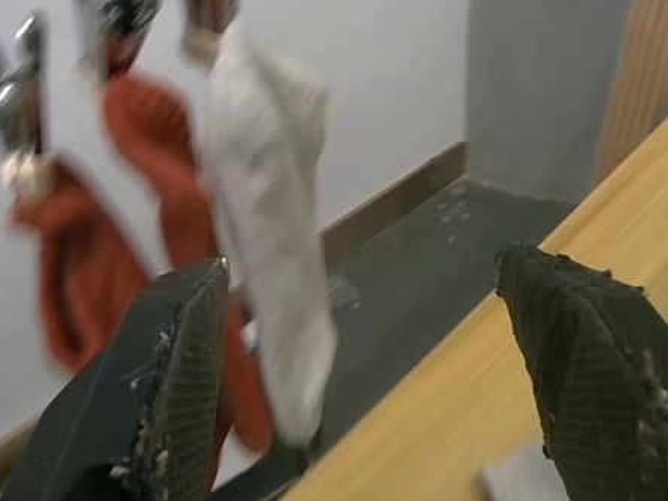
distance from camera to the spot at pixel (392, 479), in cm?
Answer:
27.0 cm
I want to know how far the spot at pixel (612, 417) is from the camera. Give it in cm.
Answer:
7.0 cm
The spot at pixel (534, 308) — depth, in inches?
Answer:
3.6 in
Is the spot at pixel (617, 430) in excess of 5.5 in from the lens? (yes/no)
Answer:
no
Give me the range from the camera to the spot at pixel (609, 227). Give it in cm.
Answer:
35.8 cm
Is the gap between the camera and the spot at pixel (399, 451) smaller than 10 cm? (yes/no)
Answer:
no
